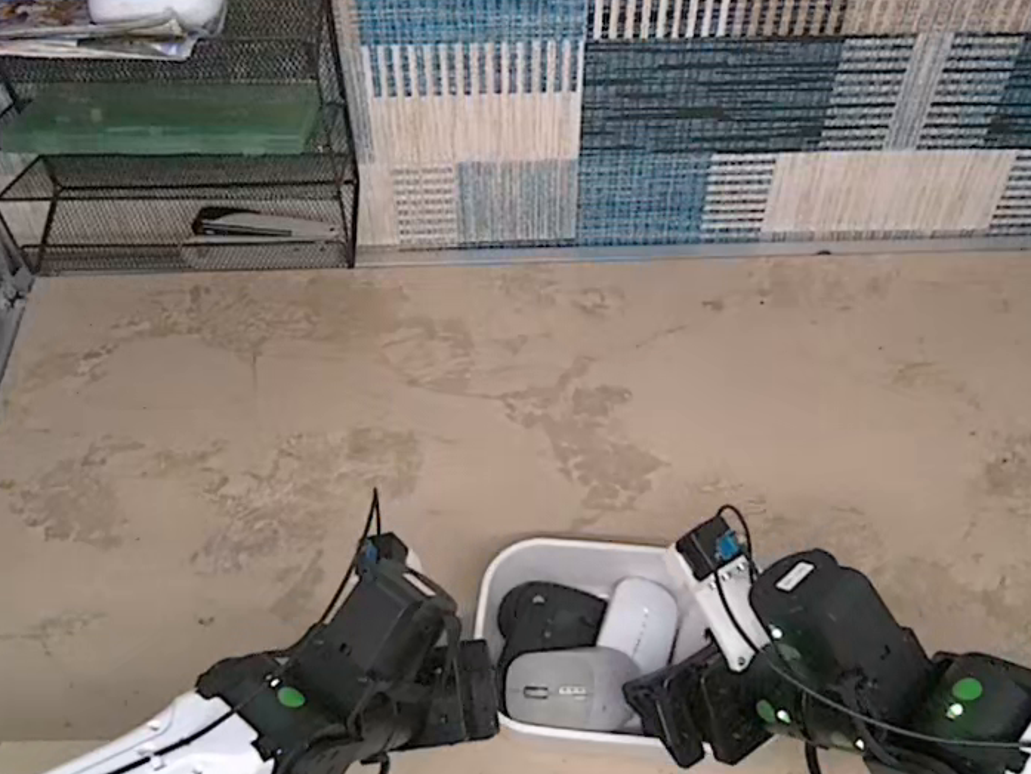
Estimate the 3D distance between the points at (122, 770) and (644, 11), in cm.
79.8
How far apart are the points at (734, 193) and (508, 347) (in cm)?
30.6
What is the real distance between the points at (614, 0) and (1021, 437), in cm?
56.6
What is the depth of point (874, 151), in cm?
117.9
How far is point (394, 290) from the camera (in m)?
1.21
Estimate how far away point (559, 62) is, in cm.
109.6
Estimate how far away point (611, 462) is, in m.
1.06
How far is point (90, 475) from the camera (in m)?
1.06
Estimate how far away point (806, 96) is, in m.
1.13
